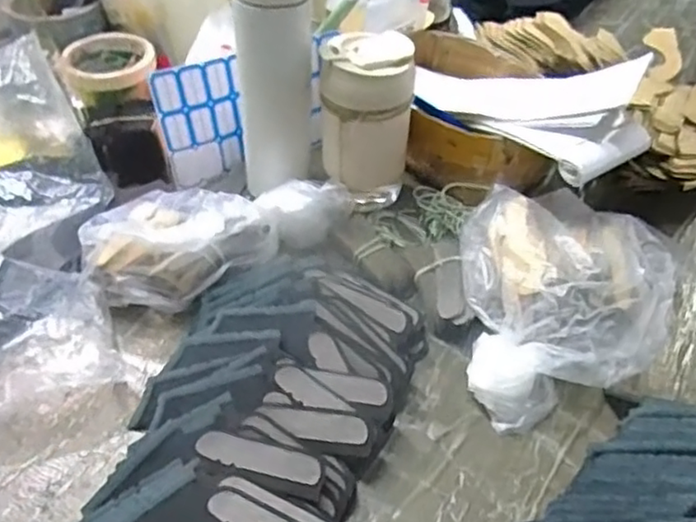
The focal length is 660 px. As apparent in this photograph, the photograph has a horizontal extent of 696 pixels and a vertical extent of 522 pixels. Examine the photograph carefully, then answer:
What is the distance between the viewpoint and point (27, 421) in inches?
18.79

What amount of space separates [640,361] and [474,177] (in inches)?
8.90

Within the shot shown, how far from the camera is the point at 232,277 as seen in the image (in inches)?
21.46

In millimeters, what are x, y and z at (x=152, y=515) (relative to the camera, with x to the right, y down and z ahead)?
(-122, 159, 413)

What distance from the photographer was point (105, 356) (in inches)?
19.27

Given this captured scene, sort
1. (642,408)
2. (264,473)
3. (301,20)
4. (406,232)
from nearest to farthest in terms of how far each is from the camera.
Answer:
(264,473), (642,408), (301,20), (406,232)

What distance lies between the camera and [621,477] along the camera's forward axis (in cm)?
41.9

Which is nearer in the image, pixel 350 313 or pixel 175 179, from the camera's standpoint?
pixel 350 313

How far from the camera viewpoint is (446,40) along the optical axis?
0.711m

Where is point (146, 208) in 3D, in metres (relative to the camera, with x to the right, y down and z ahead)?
(-0.175, -0.045, 0.573)

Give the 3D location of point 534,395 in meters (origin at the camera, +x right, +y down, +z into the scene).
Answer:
(0.137, 0.099, 0.484)

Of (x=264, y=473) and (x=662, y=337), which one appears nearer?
(x=264, y=473)

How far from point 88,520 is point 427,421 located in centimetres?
23.6

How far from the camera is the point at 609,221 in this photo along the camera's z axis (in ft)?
1.815

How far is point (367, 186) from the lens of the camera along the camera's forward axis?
0.614 m

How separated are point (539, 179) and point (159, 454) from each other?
44.0 centimetres

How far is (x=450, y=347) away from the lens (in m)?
0.532

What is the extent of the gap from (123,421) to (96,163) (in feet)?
0.854

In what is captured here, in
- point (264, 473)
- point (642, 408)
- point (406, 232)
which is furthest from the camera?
point (406, 232)

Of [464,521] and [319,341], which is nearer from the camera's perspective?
[464,521]

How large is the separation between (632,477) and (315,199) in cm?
32.4

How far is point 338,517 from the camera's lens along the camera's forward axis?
0.421 m

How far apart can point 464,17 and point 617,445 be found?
2.112 ft
